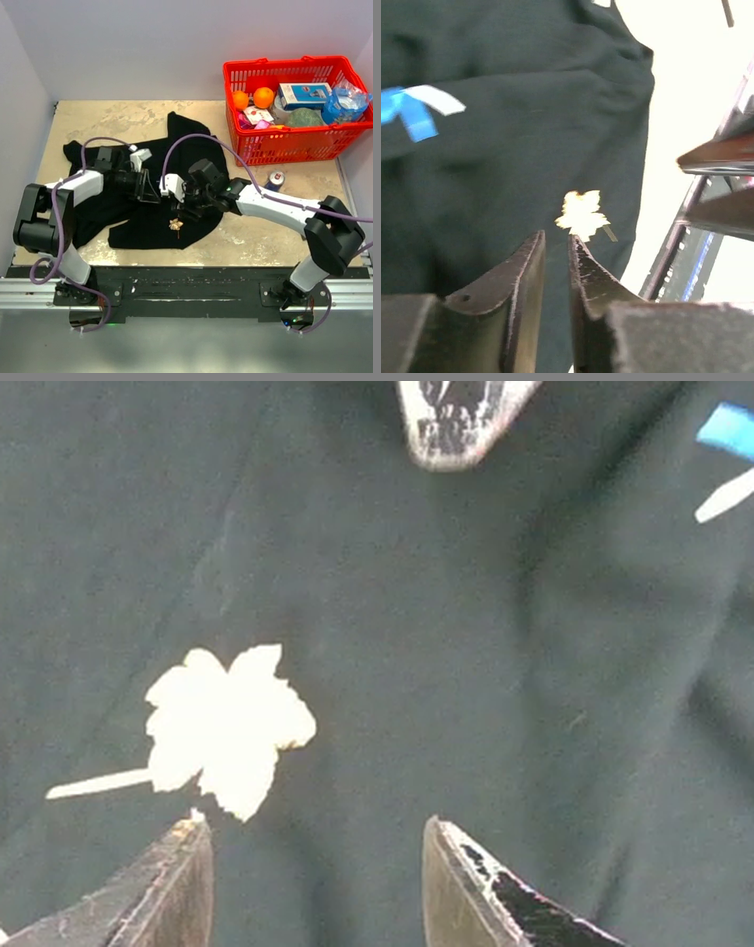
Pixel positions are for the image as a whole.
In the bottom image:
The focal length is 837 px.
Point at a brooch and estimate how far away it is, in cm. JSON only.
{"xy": [228, 728], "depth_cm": 22.5}
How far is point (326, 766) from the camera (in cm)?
22.8
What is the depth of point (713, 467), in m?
0.203
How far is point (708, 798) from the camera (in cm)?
23.5
